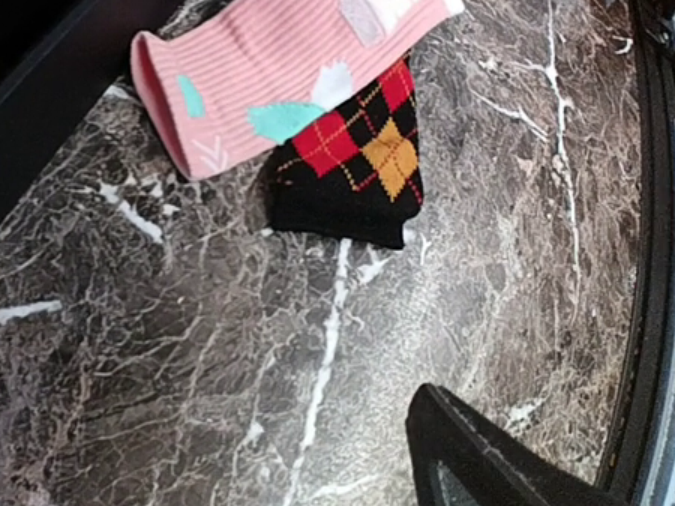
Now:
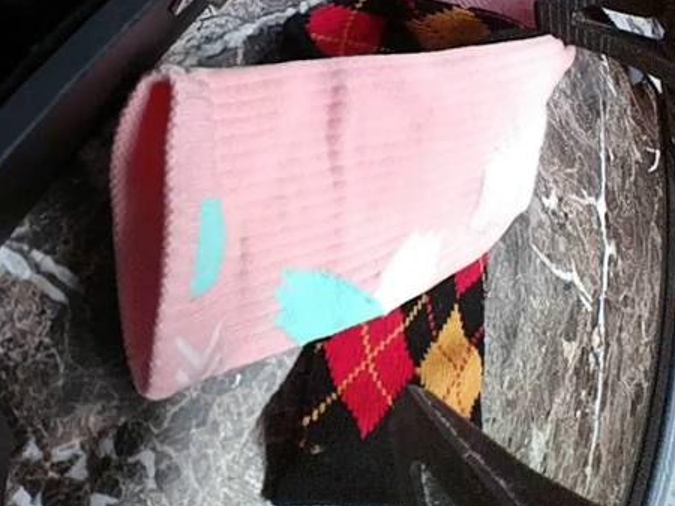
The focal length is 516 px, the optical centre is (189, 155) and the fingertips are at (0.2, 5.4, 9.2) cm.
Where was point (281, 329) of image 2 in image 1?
[259, 135]
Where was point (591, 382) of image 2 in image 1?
[560, 195]
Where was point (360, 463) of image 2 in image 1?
[322, 189]
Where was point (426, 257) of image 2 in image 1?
[341, 76]
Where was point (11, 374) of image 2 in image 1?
[119, 142]
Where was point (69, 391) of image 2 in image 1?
[150, 149]
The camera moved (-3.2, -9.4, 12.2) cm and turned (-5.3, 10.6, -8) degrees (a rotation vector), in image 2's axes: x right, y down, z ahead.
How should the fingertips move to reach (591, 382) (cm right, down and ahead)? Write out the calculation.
In image 1: (560, 195)
Lens distortion: too large to triangulate
Depth ≈ 20.0 cm
Right of the camera ≈ 21.7 cm
Down from the camera ≈ 12.2 cm
Offset = (right, down, depth) - fingertips = (21.7, 12.2, 20.0) - (0.2, 5.4, 9.2) = (21.5, 6.8, 10.8) cm
Between the fingers? no
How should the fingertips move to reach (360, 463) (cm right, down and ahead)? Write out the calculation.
In image 1: (322, 189)
Lens distortion: too large to triangulate
Depth ≈ 12.9 cm
Right of the camera ≈ 5.1 cm
Down from the camera ≈ 9.1 cm
Offset = (right, down, depth) - fingertips = (5.1, 9.1, 12.9) - (0.2, 5.4, 9.2) = (4.9, 3.7, 3.7) cm
Between the fingers? no
